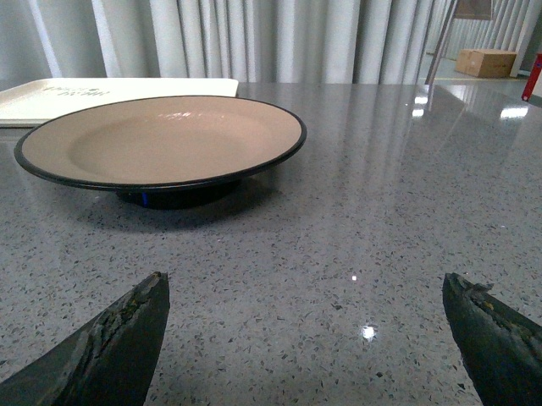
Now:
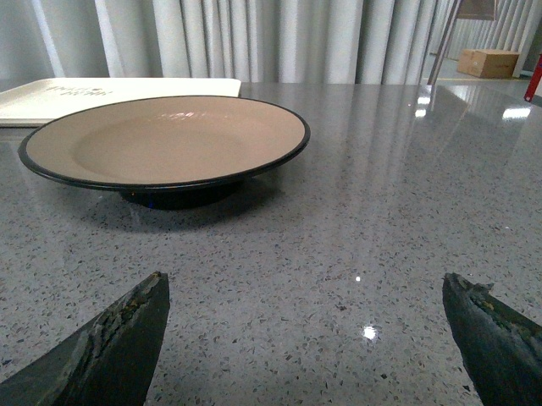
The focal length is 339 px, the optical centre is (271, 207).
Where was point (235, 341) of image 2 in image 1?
[230, 340]
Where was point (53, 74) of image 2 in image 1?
[51, 75]
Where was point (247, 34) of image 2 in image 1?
[245, 34]
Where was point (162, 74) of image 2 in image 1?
[159, 75]
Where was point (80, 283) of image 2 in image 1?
[76, 284]
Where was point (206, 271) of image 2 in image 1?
[202, 271]
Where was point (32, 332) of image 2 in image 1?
[28, 333]
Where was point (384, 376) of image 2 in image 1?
[379, 375]
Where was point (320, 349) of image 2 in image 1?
[316, 348]
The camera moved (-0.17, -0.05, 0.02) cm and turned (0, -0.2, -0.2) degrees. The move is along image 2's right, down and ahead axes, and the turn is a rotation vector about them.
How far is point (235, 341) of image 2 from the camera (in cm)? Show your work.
In image 1: (230, 340)
Lens distortion: small
Without the rotation = (230, 340) rotated by (0, 0.2, 0.2) degrees = (231, 340)
Disparity in x = 231 − 235 = -4 px, too small to triangulate
Estimated depth ≈ 16.3 cm
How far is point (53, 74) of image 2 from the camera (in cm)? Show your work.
In image 1: (51, 75)
Lens distortion: small
Without the rotation = (51, 75) rotated by (0, 0.2, 0.2) degrees = (53, 75)
Disparity in y = 75 − 74 = 1 px, too small to triangulate
Estimated depth ≈ 73.3 cm
